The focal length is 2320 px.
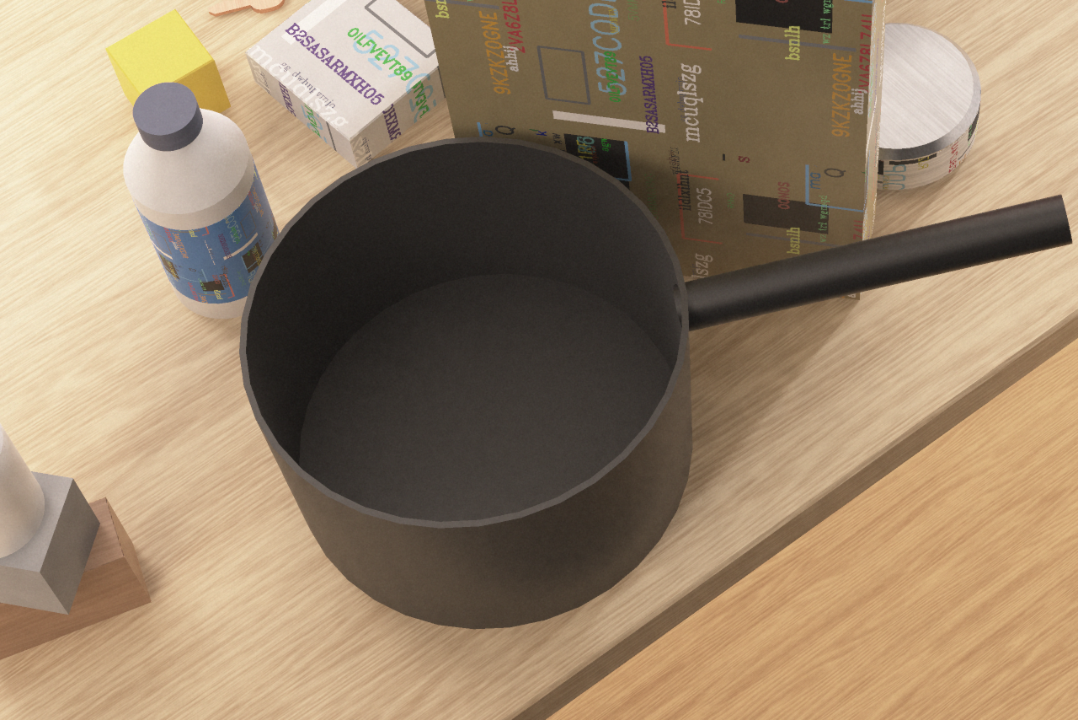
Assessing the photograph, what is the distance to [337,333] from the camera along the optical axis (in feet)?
3.751

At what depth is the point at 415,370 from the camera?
114.4 cm

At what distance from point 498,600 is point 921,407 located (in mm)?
228

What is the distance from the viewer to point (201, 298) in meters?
1.159

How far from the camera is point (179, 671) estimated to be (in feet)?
3.545

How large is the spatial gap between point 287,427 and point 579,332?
6.01 inches

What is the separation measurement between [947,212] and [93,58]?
468mm

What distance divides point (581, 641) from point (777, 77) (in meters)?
0.273

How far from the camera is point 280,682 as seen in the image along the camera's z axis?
107.3 cm

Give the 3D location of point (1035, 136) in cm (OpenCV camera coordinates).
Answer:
(25.3, -11.4, 118.1)

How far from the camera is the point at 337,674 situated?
1.072 metres

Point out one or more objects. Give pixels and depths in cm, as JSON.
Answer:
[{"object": "bottle", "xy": [198, 199], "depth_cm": 108.8}, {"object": "pot", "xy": [515, 367], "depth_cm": 113.9}]

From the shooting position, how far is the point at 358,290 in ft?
3.725

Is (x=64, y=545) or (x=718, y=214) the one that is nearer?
(x=64, y=545)

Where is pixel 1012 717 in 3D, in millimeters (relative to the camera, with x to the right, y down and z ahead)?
(371, 279, 1818)

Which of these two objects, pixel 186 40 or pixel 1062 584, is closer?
pixel 186 40

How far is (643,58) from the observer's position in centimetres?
100.8
